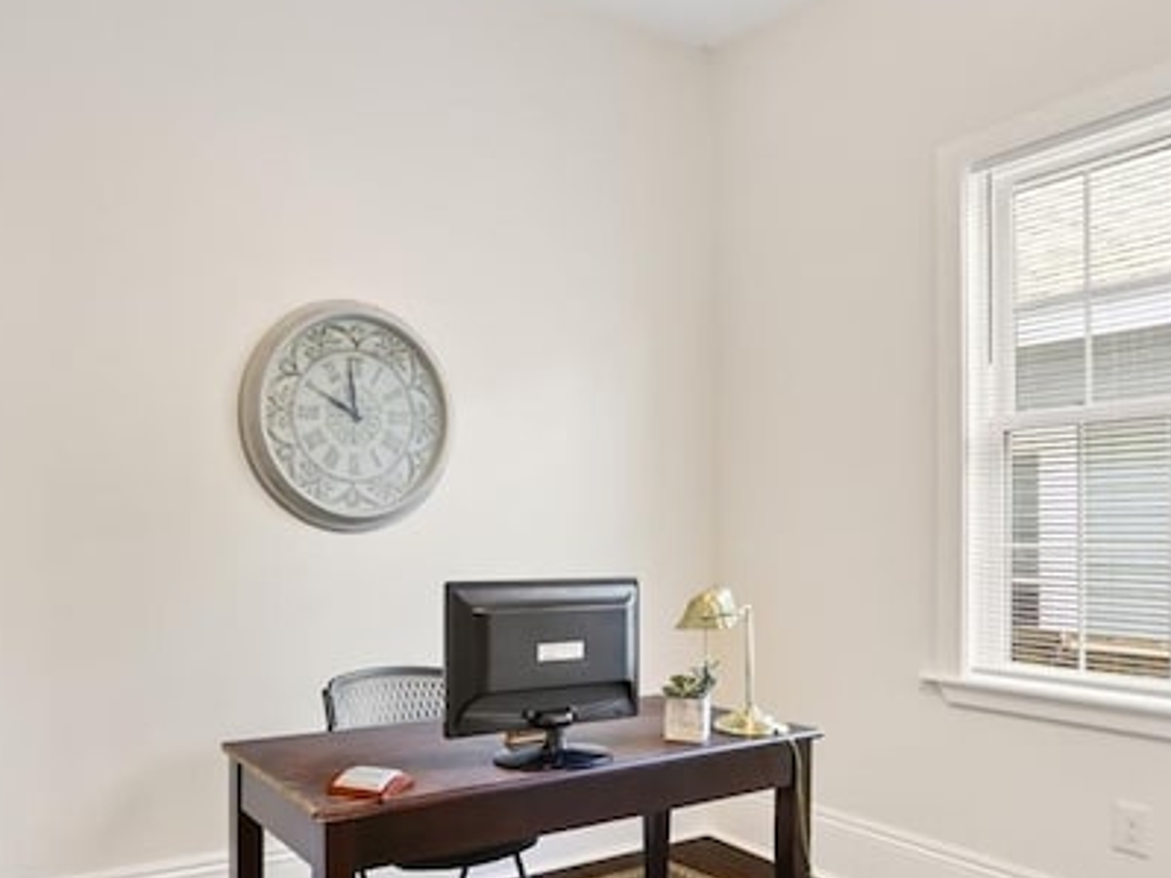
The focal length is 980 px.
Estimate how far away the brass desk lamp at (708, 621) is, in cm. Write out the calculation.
Opposite edges: (708, 588), (749, 738)
Real span ≈ 37.6 cm
Apparent span = √((749 - 708)² + (738 - 588)²) = 156 px
Distance from the camera = focal length × real span / apparent span = 980 × 37.6 / 156 = 236.2 cm
